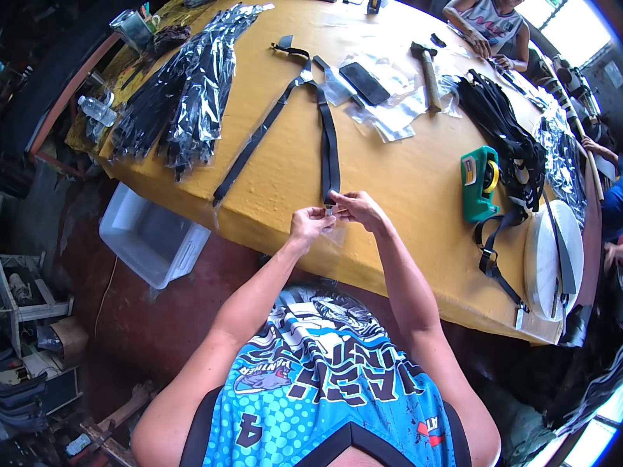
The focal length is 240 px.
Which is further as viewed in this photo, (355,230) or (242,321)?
(355,230)

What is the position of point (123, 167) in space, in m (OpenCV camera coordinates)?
(-0.585, -0.215, 0.561)

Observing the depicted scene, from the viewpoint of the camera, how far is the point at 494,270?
21.72 inches

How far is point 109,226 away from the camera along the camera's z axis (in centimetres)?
92.8

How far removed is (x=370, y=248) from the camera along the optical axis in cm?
56.3

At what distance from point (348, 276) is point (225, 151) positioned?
0.458 metres

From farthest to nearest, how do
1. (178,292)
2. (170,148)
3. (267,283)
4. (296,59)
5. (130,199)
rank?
(178,292) > (130,199) > (296,59) > (170,148) > (267,283)

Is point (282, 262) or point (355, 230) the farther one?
point (355, 230)

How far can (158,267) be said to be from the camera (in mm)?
1079

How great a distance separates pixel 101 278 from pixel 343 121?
168.0cm

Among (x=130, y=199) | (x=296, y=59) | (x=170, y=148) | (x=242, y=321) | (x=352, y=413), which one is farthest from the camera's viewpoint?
(x=130, y=199)

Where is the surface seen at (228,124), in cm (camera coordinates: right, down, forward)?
(-22.4, -30.0, 58.0)

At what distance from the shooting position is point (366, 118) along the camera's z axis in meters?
0.589

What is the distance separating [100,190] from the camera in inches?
46.83

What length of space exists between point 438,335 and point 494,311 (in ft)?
1.463

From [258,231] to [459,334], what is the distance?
170.0cm

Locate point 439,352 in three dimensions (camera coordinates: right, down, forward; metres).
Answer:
(0.182, 0.166, 0.274)

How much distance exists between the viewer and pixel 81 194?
1.096 metres

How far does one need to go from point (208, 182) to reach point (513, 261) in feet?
3.026

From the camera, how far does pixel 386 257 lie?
16.74 inches

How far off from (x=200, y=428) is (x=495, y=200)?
841 mm

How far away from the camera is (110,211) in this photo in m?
0.926

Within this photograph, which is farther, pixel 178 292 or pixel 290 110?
pixel 178 292
